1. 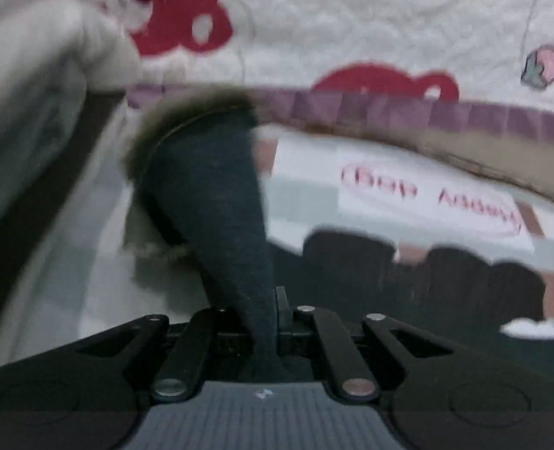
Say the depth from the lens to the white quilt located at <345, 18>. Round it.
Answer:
It's 31 cm away.
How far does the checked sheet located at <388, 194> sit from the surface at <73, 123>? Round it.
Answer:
roughly 32 cm
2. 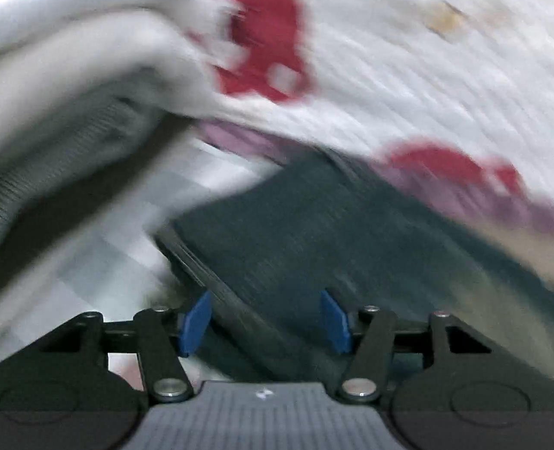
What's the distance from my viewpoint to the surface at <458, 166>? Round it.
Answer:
Roughly 35 cm.
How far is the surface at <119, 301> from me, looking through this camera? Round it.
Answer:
Approximately 22 cm.
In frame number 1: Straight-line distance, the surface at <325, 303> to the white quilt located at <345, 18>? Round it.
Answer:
Close to 31 cm.
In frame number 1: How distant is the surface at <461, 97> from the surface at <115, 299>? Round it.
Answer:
My estimate is 45 cm.
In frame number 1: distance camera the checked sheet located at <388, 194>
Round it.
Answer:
I'd say 35 cm.
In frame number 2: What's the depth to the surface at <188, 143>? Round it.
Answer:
Roughly 36 cm from the viewpoint.
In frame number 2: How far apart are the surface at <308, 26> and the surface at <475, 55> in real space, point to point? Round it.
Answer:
The distance is about 20 cm.
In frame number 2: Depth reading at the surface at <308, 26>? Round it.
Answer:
I'd say 34 cm.
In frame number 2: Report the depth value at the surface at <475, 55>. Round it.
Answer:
That's 28 cm.
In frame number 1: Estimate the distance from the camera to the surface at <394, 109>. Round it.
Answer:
Approximately 38 cm.
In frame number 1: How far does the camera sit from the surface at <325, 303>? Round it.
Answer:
It's 25 cm away.
